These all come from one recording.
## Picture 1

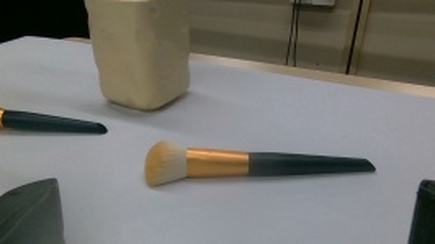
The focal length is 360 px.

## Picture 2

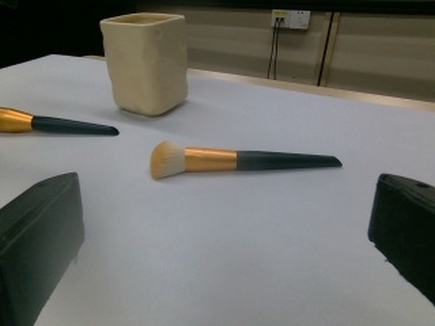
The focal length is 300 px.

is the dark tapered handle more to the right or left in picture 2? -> Left
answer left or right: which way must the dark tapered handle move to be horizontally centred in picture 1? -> Right
